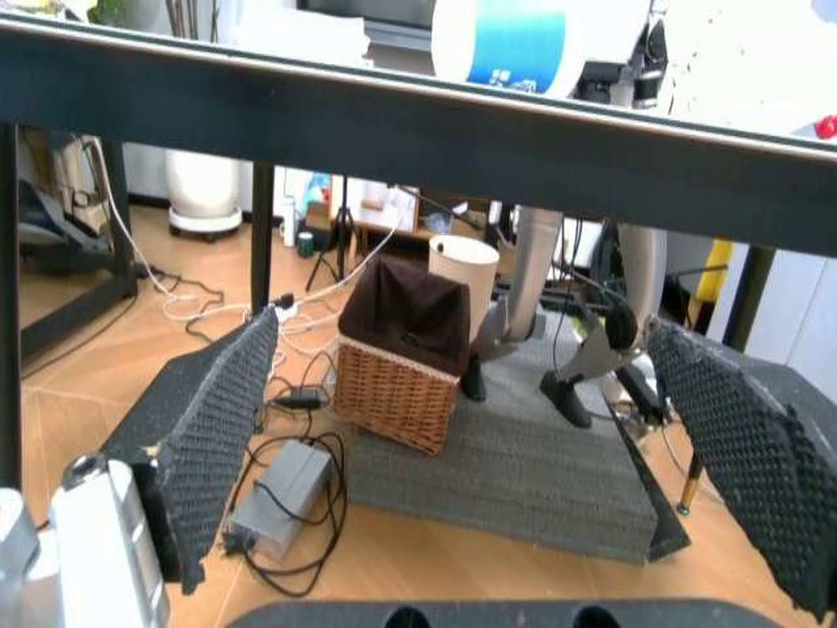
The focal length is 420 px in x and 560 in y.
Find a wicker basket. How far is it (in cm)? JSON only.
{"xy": [394, 395], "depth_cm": 104.5}
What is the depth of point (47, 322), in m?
1.356
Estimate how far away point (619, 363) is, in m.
1.131
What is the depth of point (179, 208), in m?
2.262
